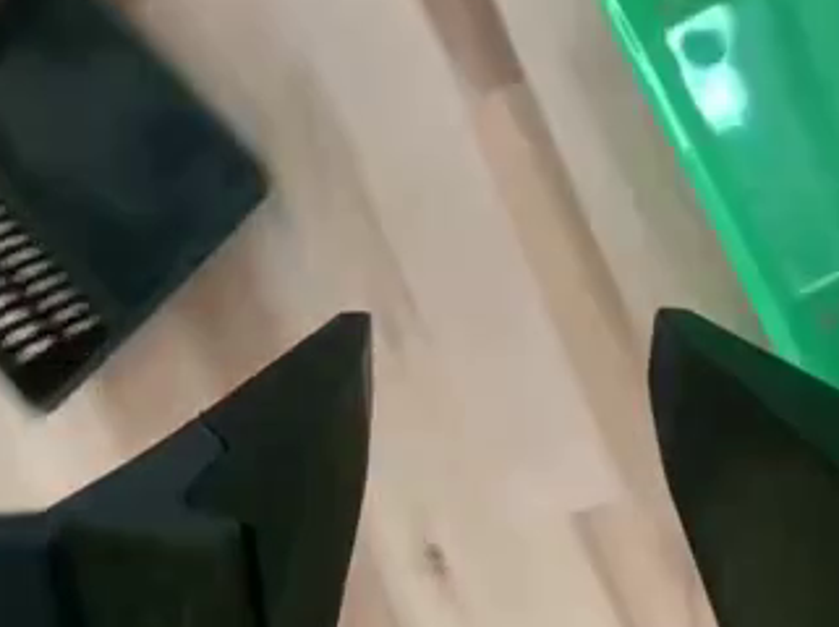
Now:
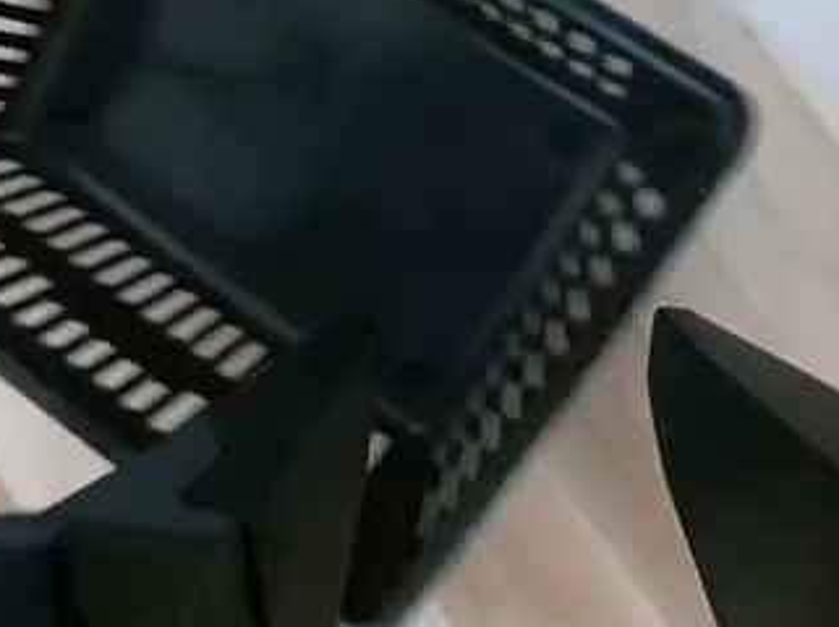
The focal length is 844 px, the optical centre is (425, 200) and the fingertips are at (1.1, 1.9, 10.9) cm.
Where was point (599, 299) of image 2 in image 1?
[207, 247]
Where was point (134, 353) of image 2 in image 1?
out of view
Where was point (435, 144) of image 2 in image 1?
[165, 164]
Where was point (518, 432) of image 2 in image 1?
[158, 300]
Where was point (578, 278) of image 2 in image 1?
[209, 247]
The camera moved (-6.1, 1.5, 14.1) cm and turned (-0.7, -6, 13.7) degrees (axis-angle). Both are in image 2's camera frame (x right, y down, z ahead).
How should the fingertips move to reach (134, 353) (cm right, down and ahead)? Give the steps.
Match in image 1: out of view, so can't triangulate
Estimated depth ≈ 17.3 cm
Right of the camera = (x - centre x) * depth / focal length = (134 - 425) * 17.3 / 844 = -6.0 cm
Down from the camera = (y - centre y) * depth / focal length = (353 - 200) * 17.3 / 844 = 3.1 cm
From the fingertips = (right, down, depth) - fingertips = (-6.0, 3.1, 17.3) - (1.1, 1.9, 10.9) = (-7.1, 1.2, 6.4) cm
Would the fingertips close on that exact spot? no
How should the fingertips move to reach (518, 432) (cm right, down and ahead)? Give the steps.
Match in image 1: (158, 300)
Lens distortion: small
Without the rotation = (158, 300) rotated by (0.7, 6, -13.7) degrees = (281, 336)
Disparity in x = 281 - 518 = -237 px
Pixels from centre = 281 - 425 = -144 px
Depth = (focal length * move right - pixels from centre * move ahead) / disparity = (844 * (-6.1) - (-144) * 14.1) / (-237) = (-5148.4 - (-2030.4)) / (-237) = -3118 / (-237) = 13.2 cm
Right of the camera = (x - centre x) * depth / focal length = (518 - 425) * 13.2 / 844 = 1.5 cm
Down from the camera = (y - centre y) * depth / focal length = (432 - 200) * 13.2 / 844 = 3.6 cm
From the fingertips = (right, down, depth) - fingertips = (1.5, 3.6, 13.2) - (1.1, 1.9, 10.9) = (0.4, 1.7, 2.3) cm
Would the fingertips close on that exact spot? no
